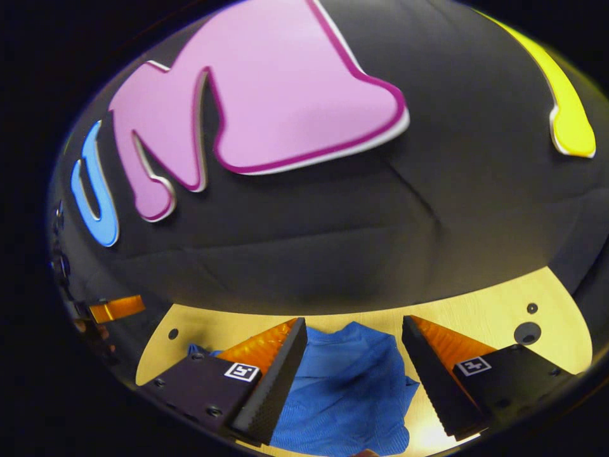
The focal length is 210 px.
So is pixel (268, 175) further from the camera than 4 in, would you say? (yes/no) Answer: yes
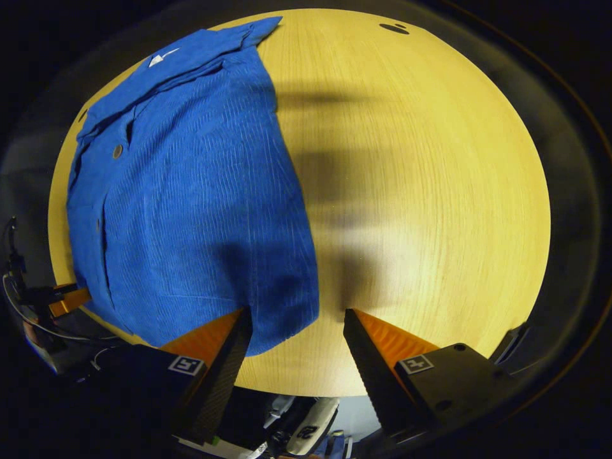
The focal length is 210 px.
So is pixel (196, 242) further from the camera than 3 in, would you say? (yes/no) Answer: yes
